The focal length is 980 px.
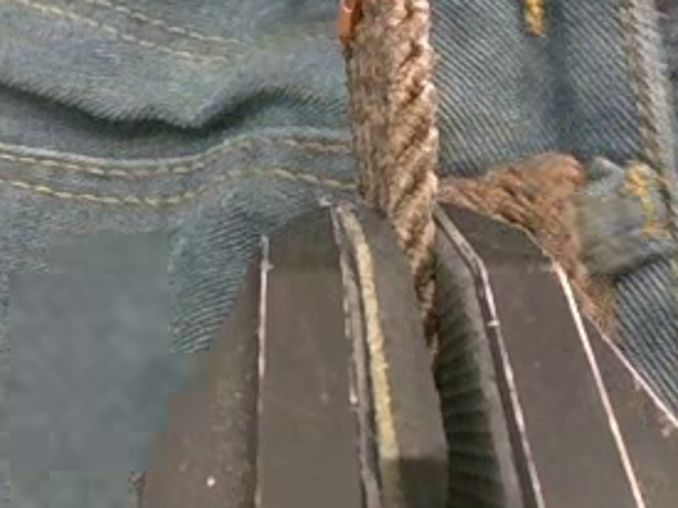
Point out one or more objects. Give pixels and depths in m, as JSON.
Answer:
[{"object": "belt", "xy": [395, 62], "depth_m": 0.091}]

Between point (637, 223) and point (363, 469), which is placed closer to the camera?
point (363, 469)

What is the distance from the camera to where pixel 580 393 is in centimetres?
6.7

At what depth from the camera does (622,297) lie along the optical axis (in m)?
0.10

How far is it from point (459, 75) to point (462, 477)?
0.06 meters

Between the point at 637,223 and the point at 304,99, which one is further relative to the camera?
the point at 304,99

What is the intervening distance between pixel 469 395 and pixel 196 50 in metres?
0.12

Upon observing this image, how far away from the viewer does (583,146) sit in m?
0.11

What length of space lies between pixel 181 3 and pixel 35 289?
60 mm

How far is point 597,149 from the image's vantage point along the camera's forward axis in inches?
4.37

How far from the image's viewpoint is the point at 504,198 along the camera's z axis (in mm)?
110

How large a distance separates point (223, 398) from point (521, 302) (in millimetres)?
23

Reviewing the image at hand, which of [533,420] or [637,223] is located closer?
[533,420]

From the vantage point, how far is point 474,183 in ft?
0.36

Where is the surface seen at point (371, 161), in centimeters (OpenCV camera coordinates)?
(0.3, -0.9, 9.4)

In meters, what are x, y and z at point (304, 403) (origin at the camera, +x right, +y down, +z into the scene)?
(-0.002, 0.010, 0.064)

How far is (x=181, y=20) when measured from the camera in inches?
7.03

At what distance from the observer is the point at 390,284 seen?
0.244 feet
